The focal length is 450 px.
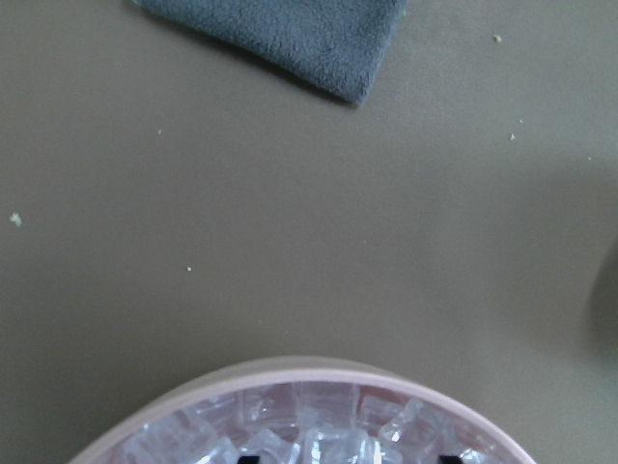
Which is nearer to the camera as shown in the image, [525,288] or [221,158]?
[221,158]

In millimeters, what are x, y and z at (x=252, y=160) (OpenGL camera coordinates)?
(-29, 35, -225)

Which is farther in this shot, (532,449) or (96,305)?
(532,449)

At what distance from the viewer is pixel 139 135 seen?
21.9 centimetres

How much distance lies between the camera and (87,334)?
0.721 ft

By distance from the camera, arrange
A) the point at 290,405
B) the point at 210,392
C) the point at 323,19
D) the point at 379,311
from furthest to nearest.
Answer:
the point at 379,311, the point at 323,19, the point at 290,405, the point at 210,392

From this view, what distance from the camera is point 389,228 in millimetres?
234

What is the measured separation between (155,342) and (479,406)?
0.176 metres

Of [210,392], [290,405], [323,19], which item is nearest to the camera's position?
[210,392]

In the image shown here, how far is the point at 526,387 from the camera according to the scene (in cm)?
24.7

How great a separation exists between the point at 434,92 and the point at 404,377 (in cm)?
15.1

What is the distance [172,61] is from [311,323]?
0.148m

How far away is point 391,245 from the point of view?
235 mm

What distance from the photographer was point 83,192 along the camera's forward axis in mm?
217

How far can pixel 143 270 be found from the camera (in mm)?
221

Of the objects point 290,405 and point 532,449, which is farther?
point 532,449

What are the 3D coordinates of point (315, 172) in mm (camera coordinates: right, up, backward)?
(3, 30, -229)

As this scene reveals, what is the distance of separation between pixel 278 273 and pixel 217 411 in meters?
0.076

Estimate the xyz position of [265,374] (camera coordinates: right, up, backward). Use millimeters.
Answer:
(-14, -44, -136)

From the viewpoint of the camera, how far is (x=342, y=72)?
21.6 cm

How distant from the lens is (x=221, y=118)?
0.222 metres

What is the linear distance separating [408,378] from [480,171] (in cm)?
11.7

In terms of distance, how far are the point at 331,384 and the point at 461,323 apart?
0.104m
